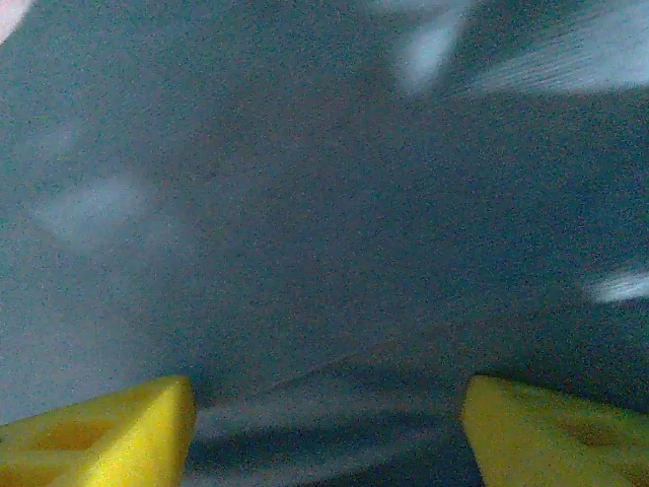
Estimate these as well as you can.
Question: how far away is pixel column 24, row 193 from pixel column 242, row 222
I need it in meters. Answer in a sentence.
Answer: The segment joining pixel column 242, row 222 and pixel column 24, row 193 has a length of 0.071 m.

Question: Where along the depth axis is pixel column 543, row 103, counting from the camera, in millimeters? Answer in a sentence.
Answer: The distance from the camera to pixel column 543, row 103 is 72 mm.

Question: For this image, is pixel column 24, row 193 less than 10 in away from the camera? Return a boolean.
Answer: True

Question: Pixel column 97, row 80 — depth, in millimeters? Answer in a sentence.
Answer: Pixel column 97, row 80 is at a depth of 102 mm.

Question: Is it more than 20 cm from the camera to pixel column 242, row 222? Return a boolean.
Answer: False

